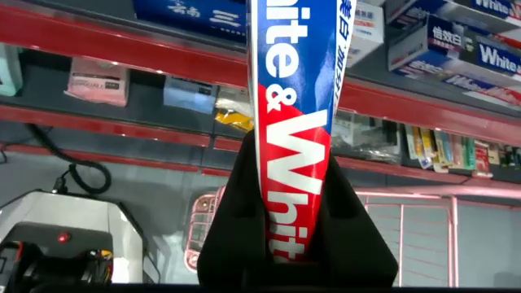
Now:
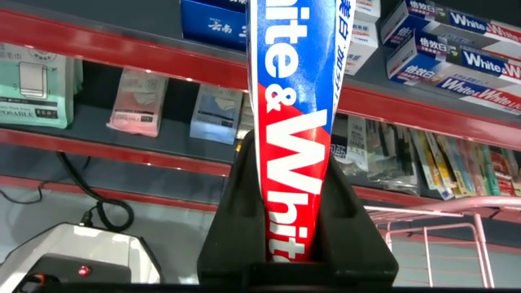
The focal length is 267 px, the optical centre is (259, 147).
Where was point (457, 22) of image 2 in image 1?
[478, 3]
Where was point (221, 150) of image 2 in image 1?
[200, 119]
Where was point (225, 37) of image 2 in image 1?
[191, 20]
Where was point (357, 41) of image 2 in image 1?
[359, 34]
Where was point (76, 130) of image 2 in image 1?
[29, 98]
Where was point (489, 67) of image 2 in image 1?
[504, 65]
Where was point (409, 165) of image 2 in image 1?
[394, 136]
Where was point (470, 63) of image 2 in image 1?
[485, 60]
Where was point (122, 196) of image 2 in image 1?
[96, 158]
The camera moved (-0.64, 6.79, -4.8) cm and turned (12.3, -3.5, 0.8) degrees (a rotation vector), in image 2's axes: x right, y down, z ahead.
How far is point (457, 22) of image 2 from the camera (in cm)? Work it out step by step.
In image 1: (478, 3)
Lens distortion: small
Corrected for the turn = (478, 3) rotated by (-12.3, 3.5, -0.8) degrees = (484, 62)
Disparity in y = 62 − 22 = 40 px
Pixels from centre = 62 − 147 = -85 px
Depth = (focal length × move down − pixels from centre × move ahead) / disparity = (267 × 6.79 − (-85) × (-4.8)) / 40 = (1812.93 − 408) / 40 = 1404.93 / 40 = 35.1 cm
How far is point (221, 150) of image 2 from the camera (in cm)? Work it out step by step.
In image 1: (200, 119)
Lens distortion: small
Corrected for the turn = (200, 119) rotated by (-12.3, 3.5, -0.8) degrees = (217, 177)
Disparity in y = 177 − 150 = 27 px
Pixels from centre = 177 − 147 = 30 px
Depth = (focal length × move down − pixels from centre × move ahead) / disparity = (267 × 6.79 − 30 × (-4.8)) / 27 = (1812.93 − (-144)) / 27 = 1956.93 / 27 = 72.5 cm
